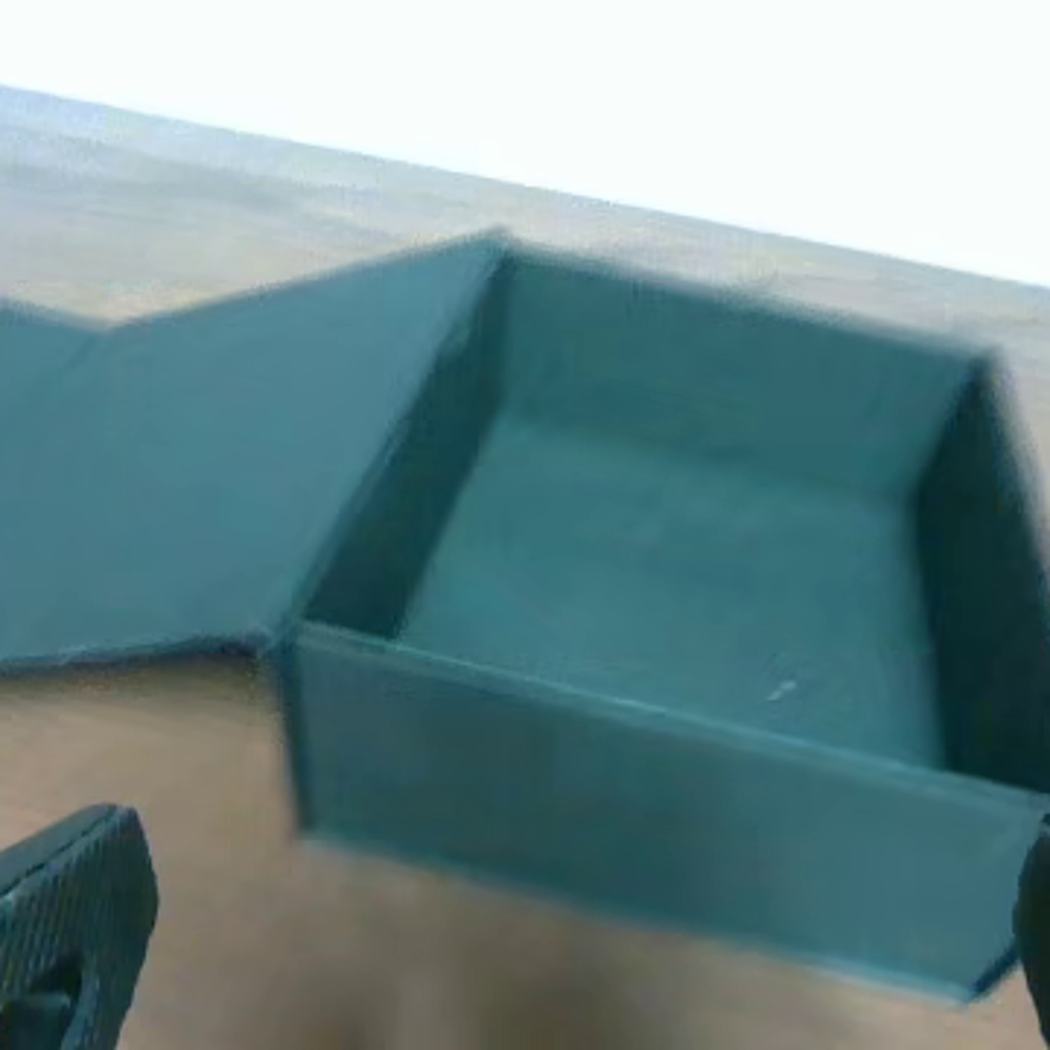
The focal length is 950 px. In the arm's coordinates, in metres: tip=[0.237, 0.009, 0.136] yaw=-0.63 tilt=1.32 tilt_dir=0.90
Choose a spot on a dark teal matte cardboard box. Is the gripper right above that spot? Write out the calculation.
Dark teal matte cardboard box: at (602, 520)
Spot straight below the gripper: below the image
Gap right in the image ≈ 0.031 m
Gap up in the image ≈ 0.221 m
Image right, in the arm's axes = (cos(yaw), sin(yaw)) = (cos(-0.63), sin(-0.63)) = (0.808, -0.589)
Image up, in the arm's axes = (-sin(yaw), cos(yaw)) = (0.589, 0.808)
Move = gap right × image right + gap up × image up = 0.031 × (0.808, -0.589) + 0.221 × (0.589, 0.808) = (0.155, 0.160) m
Target = tip + move = (0.237, 0.009) + (0.155, 0.160) = (0.392, 0.169) m
Length of the move = √(0.155² + 0.160²) = 0.223 m
Lined up (within 0.02 m)? 0.223 ≥ 0.02, so no
